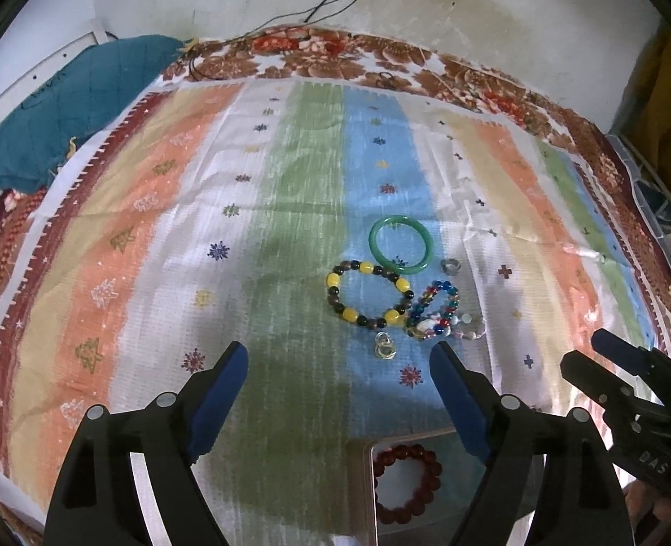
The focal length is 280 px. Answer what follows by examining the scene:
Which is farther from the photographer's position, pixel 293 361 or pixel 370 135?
pixel 370 135

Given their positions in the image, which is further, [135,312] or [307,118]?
[307,118]

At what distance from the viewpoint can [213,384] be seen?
3.29 inches

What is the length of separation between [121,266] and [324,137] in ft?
1.094

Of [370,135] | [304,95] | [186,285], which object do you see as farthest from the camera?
[304,95]

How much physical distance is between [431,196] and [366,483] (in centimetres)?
33.5

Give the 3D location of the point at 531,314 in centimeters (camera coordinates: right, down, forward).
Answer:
(23.5, 5.0, 26.9)

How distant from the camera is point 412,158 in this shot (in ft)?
1.280

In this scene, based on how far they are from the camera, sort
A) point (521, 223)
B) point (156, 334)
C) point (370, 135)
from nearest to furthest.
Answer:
point (156, 334) → point (521, 223) → point (370, 135)

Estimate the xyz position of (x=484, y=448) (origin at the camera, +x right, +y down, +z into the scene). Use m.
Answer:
(0.043, 0.051, 0.060)

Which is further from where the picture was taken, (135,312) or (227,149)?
(227,149)

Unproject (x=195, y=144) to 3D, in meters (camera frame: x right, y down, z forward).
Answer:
(-0.217, -0.198, 0.354)

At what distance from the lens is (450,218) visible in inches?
12.92

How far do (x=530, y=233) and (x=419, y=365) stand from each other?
0.285 metres

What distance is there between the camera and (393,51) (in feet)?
1.980

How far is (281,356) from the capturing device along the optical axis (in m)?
0.220

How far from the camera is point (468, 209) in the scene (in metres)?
0.343

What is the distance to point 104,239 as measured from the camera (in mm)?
251

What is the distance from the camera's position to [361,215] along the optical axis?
1.041 ft

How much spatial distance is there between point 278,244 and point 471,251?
224mm

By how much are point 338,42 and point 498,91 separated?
0.508 meters

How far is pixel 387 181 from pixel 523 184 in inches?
12.12

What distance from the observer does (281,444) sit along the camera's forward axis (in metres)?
0.179
